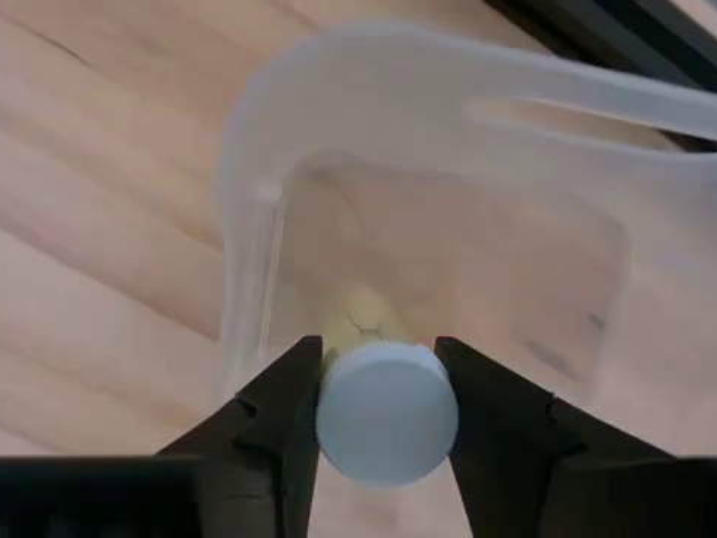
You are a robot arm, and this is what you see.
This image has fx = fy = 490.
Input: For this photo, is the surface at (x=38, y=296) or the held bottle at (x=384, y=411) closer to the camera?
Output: The held bottle at (x=384, y=411) is in front.
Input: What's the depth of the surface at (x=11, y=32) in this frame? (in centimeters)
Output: Approximately 13.2 centimeters.
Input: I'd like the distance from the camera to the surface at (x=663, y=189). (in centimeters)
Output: It's roughly 17.0 centimeters from the lens.
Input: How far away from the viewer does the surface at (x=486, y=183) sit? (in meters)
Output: Somewhere near 0.160 meters.
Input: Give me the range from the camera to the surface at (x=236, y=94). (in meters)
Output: The depth is 0.144 meters.
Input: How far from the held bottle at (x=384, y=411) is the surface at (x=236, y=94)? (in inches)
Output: It's about 4.1 inches.
